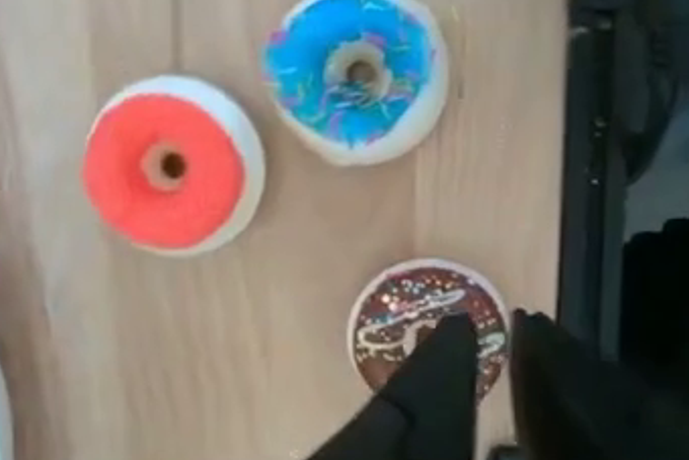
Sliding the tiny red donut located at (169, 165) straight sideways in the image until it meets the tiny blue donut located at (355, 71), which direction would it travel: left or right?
right
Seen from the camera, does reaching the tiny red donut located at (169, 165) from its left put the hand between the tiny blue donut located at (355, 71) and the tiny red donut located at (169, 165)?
no
